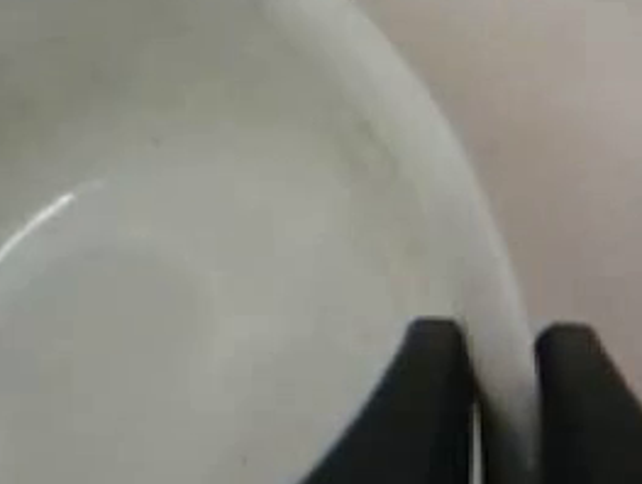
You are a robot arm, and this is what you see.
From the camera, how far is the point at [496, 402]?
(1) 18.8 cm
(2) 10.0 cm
2
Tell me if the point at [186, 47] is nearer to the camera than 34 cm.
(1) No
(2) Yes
2
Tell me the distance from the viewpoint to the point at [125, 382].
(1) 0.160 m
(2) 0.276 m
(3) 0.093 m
1
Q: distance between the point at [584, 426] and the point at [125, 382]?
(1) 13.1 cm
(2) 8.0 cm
2
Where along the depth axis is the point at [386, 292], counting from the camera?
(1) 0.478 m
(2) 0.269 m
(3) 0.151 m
3
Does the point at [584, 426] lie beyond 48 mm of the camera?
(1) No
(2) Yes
2
